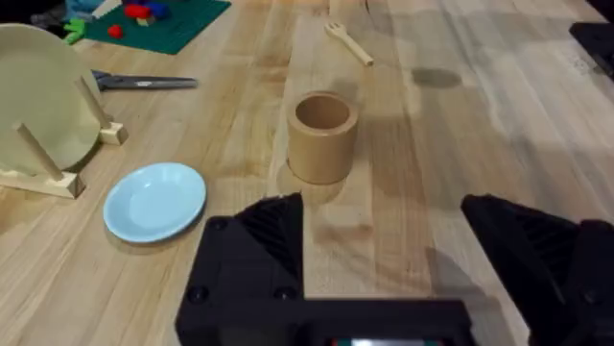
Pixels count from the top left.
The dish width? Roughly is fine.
The dish has a width of 8 cm.
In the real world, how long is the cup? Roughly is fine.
The actual length of the cup is close to 8 cm.
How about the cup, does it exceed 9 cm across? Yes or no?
No
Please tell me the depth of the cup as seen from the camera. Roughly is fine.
Along the camera's viewing axis, the cup is 26 cm out.
